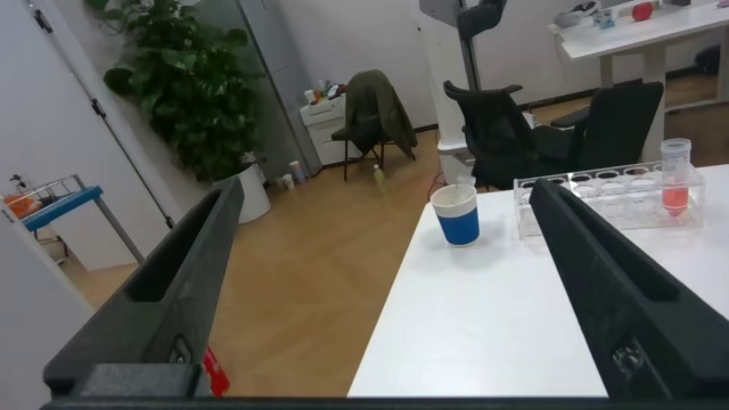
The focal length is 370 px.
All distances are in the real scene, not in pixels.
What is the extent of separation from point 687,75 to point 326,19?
2.92 metres

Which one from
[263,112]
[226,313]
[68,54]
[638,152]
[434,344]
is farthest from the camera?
[263,112]

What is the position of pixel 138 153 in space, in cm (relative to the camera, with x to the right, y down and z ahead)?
(-154.3, -35.5, 256.3)

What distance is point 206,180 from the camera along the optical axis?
2.92 meters

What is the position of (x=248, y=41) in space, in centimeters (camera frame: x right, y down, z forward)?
(-89.8, -133.1, 300.2)

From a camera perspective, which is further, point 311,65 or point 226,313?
point 311,65

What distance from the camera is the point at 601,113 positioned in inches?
41.24

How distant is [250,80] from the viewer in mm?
2912

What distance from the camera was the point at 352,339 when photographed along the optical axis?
1.52 metres

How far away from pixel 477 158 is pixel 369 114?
1.68m

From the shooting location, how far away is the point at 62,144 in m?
2.52

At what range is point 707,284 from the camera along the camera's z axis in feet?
1.40

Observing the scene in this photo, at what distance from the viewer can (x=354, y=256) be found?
2.07 m

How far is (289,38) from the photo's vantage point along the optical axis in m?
3.49

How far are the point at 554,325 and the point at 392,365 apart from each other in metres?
0.21

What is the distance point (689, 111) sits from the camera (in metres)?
2.23

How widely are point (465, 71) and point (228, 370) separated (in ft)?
6.27

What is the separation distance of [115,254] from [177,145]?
1.14 meters

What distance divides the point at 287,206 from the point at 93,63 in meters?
1.63

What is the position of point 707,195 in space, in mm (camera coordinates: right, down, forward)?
(528, -13, 550)

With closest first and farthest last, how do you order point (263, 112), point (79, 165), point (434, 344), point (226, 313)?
1. point (434, 344)
2. point (226, 313)
3. point (79, 165)
4. point (263, 112)

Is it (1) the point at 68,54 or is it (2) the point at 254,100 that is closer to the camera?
(1) the point at 68,54

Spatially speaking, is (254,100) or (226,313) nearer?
(226,313)
